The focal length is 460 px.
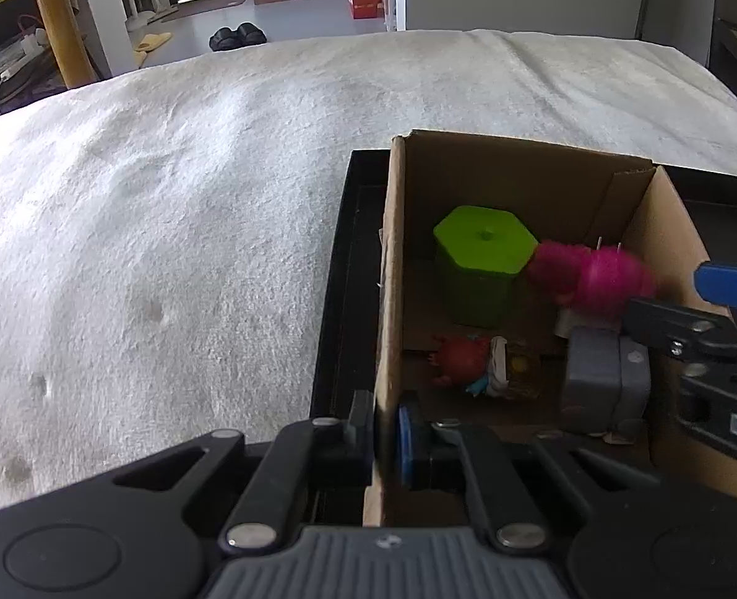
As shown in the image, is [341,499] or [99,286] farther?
[99,286]

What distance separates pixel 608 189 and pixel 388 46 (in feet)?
1.491

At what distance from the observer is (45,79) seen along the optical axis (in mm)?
1009

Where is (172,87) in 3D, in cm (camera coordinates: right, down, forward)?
(-27.3, -29.1, 54.7)

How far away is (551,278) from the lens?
0.207 m

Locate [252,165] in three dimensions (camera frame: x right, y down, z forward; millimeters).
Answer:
(-107, -122, 400)

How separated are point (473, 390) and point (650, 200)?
0.143 metres

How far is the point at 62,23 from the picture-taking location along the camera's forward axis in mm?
689

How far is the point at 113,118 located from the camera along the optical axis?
511 mm

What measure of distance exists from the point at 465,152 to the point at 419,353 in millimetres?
108

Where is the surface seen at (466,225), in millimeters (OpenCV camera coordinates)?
(51, -39, 237)

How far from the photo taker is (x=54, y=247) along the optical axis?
348mm

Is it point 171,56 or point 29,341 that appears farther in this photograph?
point 171,56

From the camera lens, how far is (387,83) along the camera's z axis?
1.621ft

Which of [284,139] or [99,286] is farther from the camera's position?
[284,139]

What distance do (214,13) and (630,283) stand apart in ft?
9.276

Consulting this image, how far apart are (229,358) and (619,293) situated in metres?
0.209

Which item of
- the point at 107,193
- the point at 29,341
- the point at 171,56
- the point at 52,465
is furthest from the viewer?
the point at 171,56

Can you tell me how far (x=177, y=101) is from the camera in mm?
518

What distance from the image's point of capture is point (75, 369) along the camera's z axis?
26.3 cm

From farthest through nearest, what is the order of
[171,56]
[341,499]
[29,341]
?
1. [171,56]
2. [29,341]
3. [341,499]

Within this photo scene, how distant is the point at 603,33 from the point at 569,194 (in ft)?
5.305

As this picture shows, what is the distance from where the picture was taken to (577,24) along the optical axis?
4.291 ft
